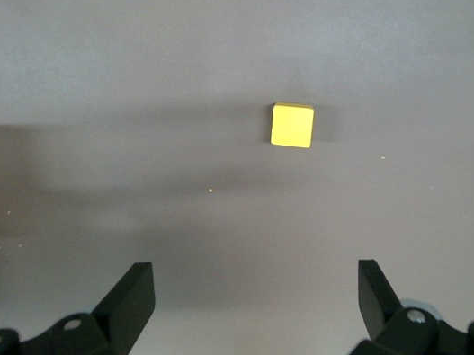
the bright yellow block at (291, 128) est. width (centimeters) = 4.9
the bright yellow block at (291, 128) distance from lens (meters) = 0.433
